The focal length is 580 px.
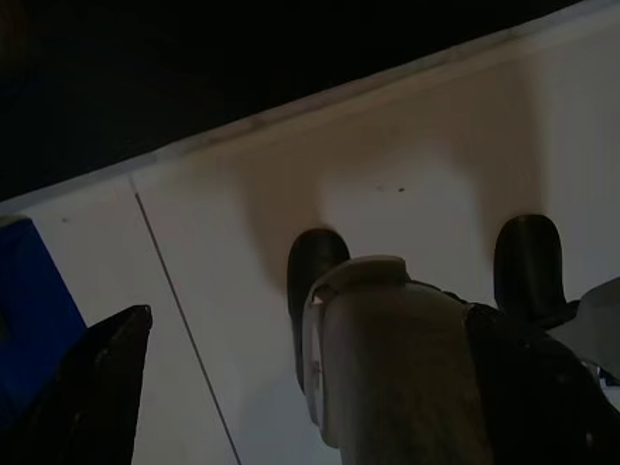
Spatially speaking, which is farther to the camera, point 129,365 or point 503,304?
point 503,304

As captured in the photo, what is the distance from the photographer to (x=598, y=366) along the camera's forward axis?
47.5cm

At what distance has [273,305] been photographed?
2.067ft

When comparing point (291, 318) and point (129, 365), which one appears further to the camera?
point (291, 318)

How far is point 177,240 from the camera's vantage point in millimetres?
612

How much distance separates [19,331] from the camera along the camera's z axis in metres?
0.60

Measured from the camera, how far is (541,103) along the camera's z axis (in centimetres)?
63.7

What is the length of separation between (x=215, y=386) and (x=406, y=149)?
333mm

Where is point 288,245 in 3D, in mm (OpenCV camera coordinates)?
(-24, 14, 624)

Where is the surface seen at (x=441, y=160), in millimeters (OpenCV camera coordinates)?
(139, -76, 631)

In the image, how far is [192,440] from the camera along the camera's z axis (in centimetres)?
63.9

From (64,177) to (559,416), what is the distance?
59.6cm

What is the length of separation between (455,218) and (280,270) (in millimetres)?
198

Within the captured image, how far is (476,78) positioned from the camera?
62.7cm

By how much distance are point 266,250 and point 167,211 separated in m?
0.11

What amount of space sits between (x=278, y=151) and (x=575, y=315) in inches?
12.66

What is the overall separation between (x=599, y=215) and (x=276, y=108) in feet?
1.23

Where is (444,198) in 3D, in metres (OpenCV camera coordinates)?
(0.144, -0.036, 0.635)

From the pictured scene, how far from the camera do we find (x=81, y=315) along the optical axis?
608 mm

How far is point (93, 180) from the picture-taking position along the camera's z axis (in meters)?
0.60
